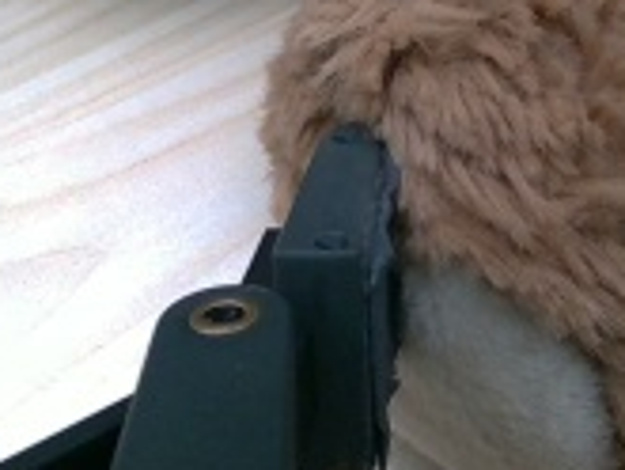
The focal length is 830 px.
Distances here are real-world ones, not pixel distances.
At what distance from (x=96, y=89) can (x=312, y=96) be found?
3.25 inches

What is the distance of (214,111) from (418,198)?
0.276 feet

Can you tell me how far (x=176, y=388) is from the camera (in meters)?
0.065

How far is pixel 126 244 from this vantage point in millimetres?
146

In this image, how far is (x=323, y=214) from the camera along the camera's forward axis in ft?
0.256

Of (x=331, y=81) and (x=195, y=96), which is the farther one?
(x=195, y=96)

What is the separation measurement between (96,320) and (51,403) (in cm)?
1.4

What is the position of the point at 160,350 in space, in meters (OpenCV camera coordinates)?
(-0.012, 0.009, 0.069)

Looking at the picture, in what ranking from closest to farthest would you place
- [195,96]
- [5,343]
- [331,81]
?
[331,81] < [5,343] < [195,96]

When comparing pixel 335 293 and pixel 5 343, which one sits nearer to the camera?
pixel 335 293

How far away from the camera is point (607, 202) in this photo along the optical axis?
77 mm

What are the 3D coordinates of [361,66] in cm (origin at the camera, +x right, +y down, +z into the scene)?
(0.6, -1.9, 9.1)

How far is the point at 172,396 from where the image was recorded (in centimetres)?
6.4

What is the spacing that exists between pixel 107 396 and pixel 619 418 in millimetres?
80

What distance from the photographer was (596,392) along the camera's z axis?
77mm

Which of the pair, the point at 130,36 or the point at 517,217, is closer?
the point at 517,217

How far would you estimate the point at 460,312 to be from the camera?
80 mm

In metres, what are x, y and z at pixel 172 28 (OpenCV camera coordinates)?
(-0.029, -0.043, 0.175)

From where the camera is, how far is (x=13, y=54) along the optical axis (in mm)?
178

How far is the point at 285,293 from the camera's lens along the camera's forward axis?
74 mm

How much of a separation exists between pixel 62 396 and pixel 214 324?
67 mm

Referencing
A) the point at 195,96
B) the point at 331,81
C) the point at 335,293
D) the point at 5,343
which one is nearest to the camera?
the point at 335,293

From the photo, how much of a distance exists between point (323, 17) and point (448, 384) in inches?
1.82
